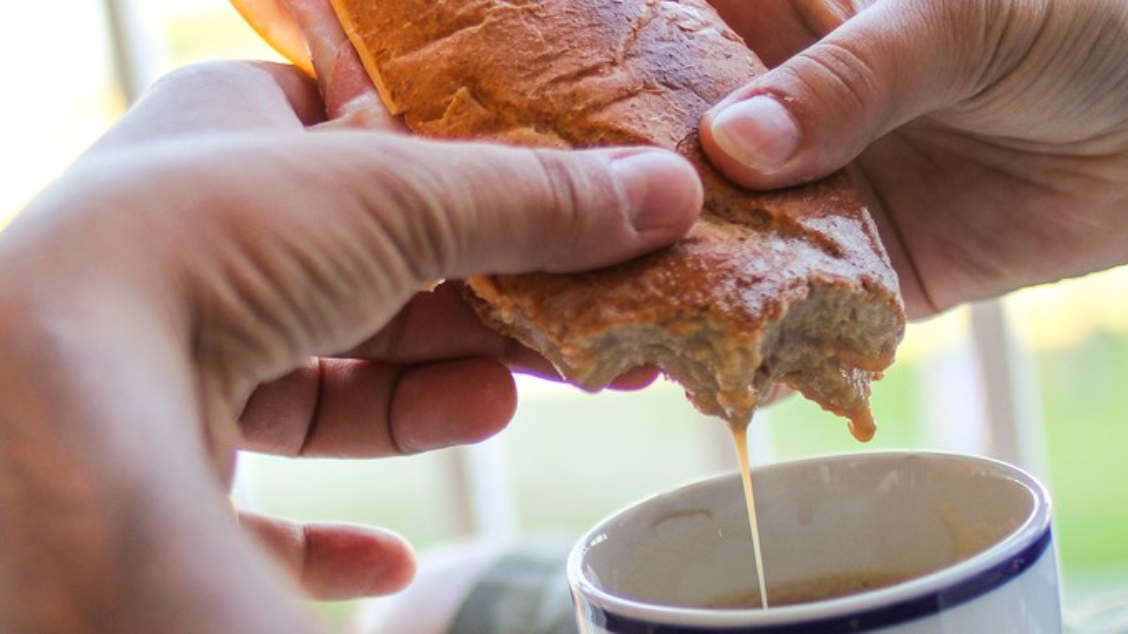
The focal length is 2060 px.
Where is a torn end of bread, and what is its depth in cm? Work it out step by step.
Pixel: (720, 316)
Edge pixels: (478, 309), (899, 319)
Size in pixels = sqrt((899 - 478)^2 + (319 - 309)^2) = 421 px
Actual size ≈ 7.9 cm
Distance from the camera = focal length * actual size / size in pixels = 2060 * 7.9 / 421 = 38.7 cm
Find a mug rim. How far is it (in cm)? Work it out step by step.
Pixel: (858, 603)
Edge pixels: (576, 593), (1050, 540)
Size in pixels = sqrt((1050 - 576)^2 + (593 - 540)^2) = 477 px
Actual size ≈ 8.1 cm
Distance from the camera = focal length * actual size / size in pixels = 2060 * 8.1 / 477 = 35.0 cm
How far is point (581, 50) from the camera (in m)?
0.420
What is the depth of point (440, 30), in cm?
43.4
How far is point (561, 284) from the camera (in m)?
0.391
